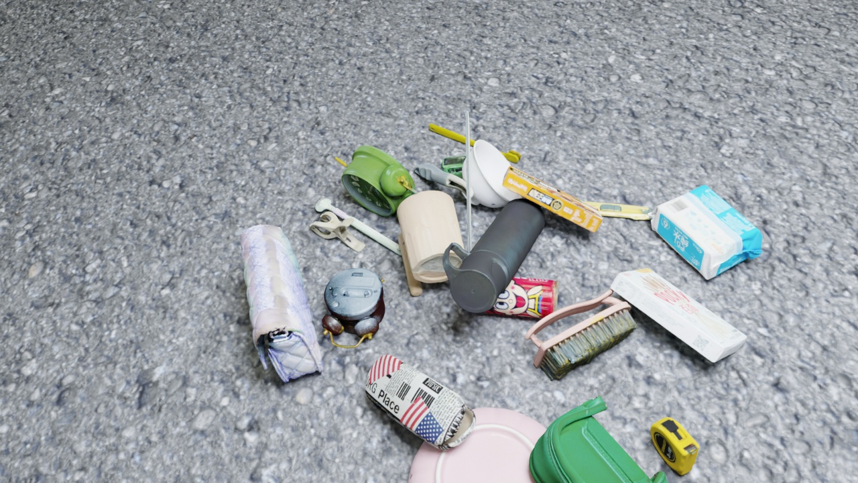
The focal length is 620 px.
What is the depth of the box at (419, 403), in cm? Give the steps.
Edge pixels: (370, 370), (468, 435)
Physical size across the view ≈ 13.9 cm
Apparent size = √((468 − 370)² + (435 − 370)²) = 118 px
Distance = focal length × physical size / apparent size = 620 × 13.9 / 118 = 73.0 cm
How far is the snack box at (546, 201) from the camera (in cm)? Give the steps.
Edge pixels: (505, 175), (601, 223)
Physical size across the view ≈ 16.0 cm
Apparent size = √((601 − 505)² + (223 − 175)²) = 107 px
Distance = focal length × physical size / apparent size = 620 × 16.0 / 107 = 92.7 cm
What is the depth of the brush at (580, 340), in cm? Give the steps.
Edge pixels: (533, 364), (630, 306)
Physical size across the view ≈ 14.5 cm
Apparent size = √((630 − 533)² + (364 − 306)²) = 113 px
Distance = focal length × physical size / apparent size = 620 × 14.5 / 113 = 79.6 cm
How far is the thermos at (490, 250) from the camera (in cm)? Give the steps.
Edge pixels: (527, 199), (454, 301)
Physical size across the view ≈ 16.9 cm
Apparent size = √((527 − 454)² + (301 − 199)²) = 125 px
Distance = focal length × physical size / apparent size = 620 × 16.9 / 125 = 83.8 cm
